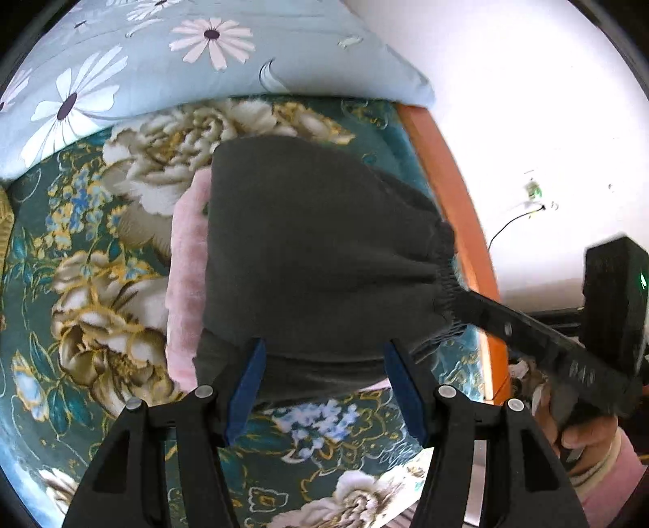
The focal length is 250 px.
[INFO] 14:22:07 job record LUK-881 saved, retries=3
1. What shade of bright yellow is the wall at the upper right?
The wall is white, not yellow.
2. Could you estimate how far the surface at (403, 150) is from the camera? No need to be exact. Spell it out.
Forty-one centimetres
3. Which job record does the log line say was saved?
The log line says job record LUK-881 was saved.
4. Find the depth of the folded pink garment at (187, 268). No need to be exact. Spell it out.
Sixteen centimetres
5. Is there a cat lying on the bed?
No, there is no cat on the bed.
6. So how far is the folded pink garment at (187, 268) from the surface at (530, 247)? No need to be exact. Spell it out.
One hundred sixty centimetres
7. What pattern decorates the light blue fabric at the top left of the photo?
It has a pattern of white and pale pink daisy-like flowers.
